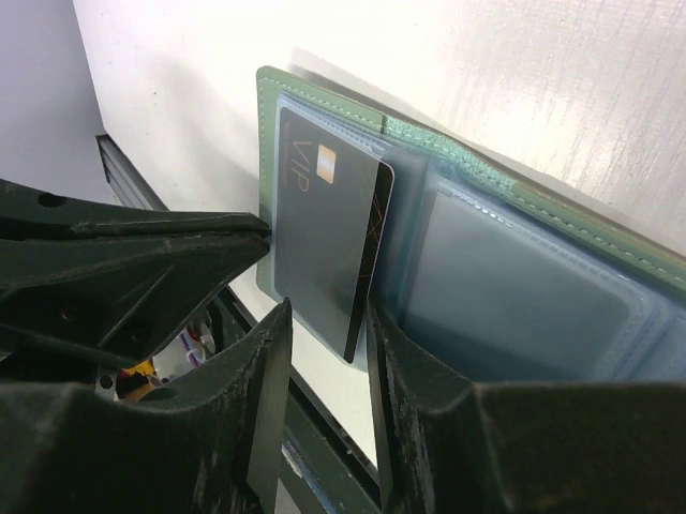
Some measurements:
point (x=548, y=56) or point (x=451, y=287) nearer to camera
Point (x=548, y=56)
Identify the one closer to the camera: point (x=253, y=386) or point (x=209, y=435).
Point (x=209, y=435)
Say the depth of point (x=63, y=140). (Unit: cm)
Approx. 55.5 centimetres
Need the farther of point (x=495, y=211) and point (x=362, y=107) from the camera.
Point (x=362, y=107)
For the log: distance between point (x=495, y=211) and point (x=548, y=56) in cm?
Approx. 3.3 centimetres
